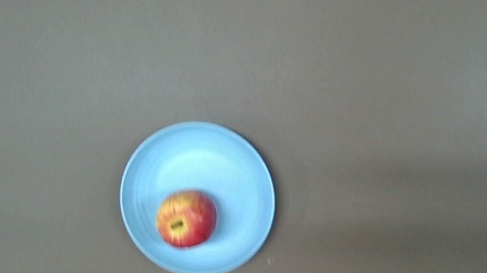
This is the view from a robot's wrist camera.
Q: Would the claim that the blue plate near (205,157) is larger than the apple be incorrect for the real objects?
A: no
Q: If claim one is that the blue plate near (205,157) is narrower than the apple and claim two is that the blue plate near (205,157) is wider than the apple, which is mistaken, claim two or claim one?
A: claim one
